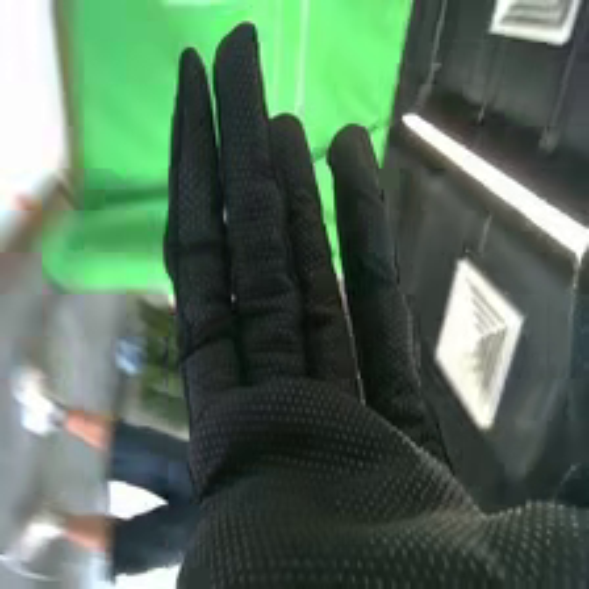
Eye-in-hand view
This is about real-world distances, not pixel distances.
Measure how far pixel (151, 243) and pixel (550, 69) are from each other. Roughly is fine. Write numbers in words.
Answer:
Two hundred fifteen centimetres
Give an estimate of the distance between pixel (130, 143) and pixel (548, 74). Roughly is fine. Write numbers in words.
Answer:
Two hundred thirteen centimetres
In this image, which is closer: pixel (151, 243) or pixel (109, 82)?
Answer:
Pixel (109, 82)
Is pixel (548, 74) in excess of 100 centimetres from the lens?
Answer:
Yes
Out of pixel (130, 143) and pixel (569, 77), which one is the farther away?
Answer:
Pixel (569, 77)
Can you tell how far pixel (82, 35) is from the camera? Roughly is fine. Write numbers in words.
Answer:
One hundred ten centimetres
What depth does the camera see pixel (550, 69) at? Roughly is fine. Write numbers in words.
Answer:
One hundred sixty centimetres
